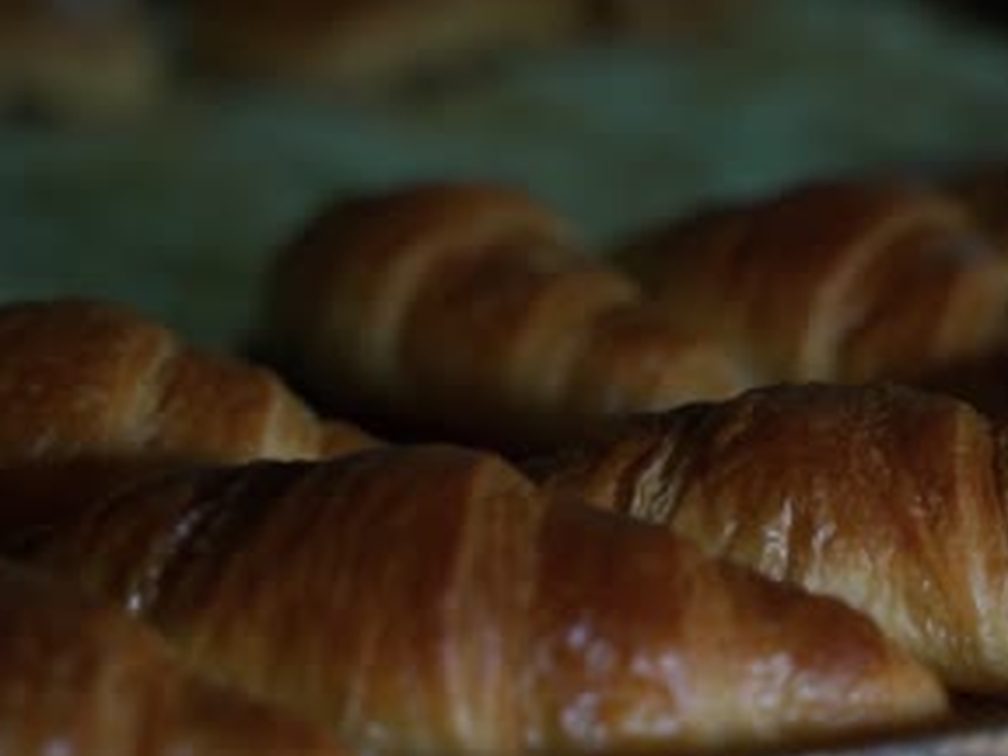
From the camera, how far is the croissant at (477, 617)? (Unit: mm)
504 millimetres
